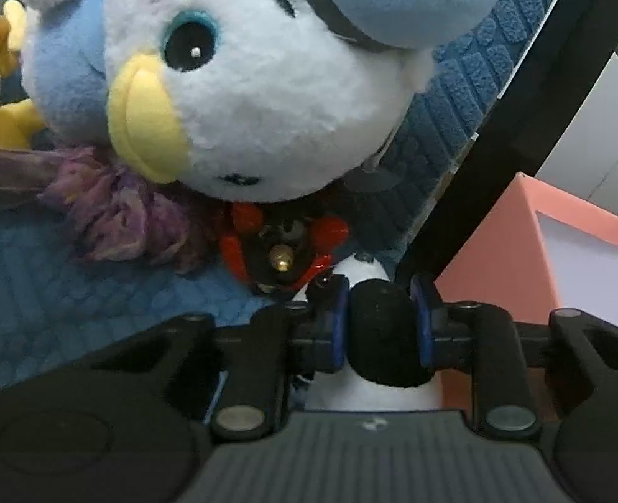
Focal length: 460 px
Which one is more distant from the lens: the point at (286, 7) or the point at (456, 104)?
point at (456, 104)
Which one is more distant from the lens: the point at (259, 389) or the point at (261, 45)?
point at (261, 45)
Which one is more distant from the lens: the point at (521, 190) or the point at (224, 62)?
point at (521, 190)
